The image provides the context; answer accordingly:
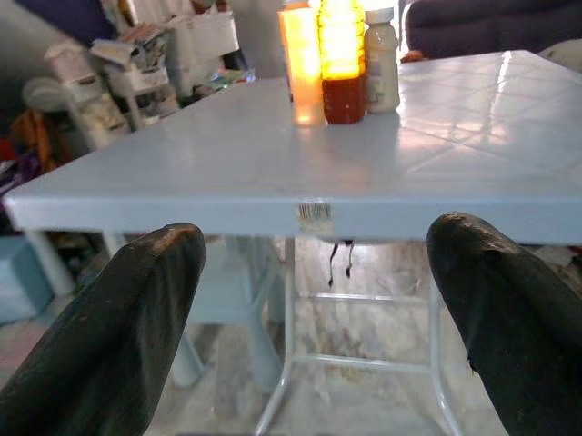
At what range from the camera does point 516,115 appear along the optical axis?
45.7cm

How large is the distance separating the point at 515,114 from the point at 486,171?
191mm

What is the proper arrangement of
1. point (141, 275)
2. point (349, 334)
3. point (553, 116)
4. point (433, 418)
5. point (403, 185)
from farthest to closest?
point (349, 334)
point (433, 418)
point (553, 116)
point (403, 185)
point (141, 275)

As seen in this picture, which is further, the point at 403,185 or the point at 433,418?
the point at 433,418

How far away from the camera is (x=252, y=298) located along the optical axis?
0.946 m

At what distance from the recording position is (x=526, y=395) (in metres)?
0.065

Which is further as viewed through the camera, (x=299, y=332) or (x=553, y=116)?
(x=299, y=332)

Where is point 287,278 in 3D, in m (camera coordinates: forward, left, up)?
(0.909, 0.014, -0.151)

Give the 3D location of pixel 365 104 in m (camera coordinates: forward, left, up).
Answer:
(0.536, -0.103, 0.164)

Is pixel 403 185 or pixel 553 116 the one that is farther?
pixel 553 116

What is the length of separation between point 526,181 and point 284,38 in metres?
0.350

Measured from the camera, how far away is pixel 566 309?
2.35 inches

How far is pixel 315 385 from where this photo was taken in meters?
1.037

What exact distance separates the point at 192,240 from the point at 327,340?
1145 millimetres

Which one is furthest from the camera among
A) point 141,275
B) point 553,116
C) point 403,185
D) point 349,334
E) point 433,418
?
point 349,334

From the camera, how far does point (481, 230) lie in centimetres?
8.5

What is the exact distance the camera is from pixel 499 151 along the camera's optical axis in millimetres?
364

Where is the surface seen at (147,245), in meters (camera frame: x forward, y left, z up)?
(0.078, 0.031, -0.006)

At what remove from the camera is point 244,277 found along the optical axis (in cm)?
100.5

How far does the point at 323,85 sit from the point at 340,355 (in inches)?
33.43

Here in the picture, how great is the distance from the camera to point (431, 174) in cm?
33.7

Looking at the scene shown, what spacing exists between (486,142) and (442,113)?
124mm

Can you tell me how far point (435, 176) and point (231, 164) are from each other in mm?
234
